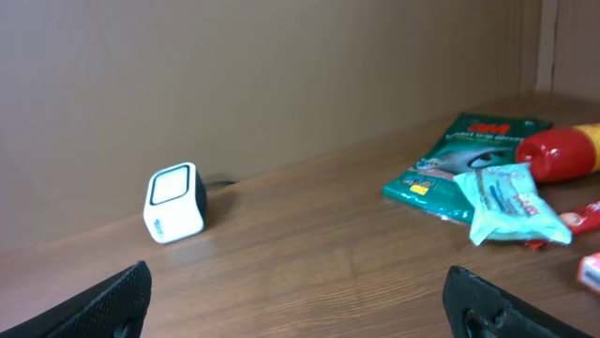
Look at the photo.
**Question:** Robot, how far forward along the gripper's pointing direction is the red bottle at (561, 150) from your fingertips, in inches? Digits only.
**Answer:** 9.7

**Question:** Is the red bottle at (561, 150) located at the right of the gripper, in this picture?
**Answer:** Yep

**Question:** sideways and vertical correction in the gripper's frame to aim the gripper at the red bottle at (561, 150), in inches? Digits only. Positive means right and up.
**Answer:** (11.6, -2.0)

